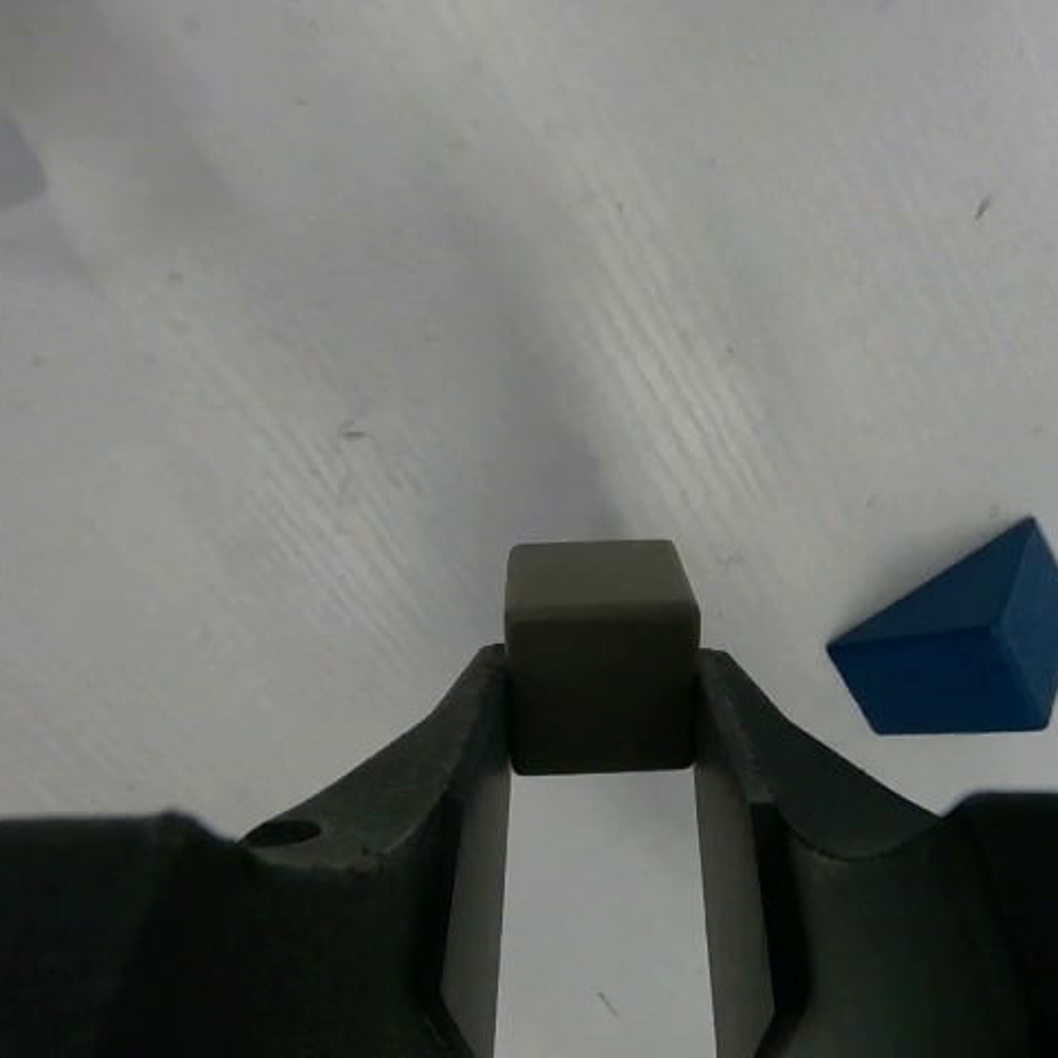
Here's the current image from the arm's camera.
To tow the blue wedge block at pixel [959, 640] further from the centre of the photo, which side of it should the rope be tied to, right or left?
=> Right.
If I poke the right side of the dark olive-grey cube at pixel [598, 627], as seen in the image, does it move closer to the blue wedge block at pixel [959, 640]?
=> No.
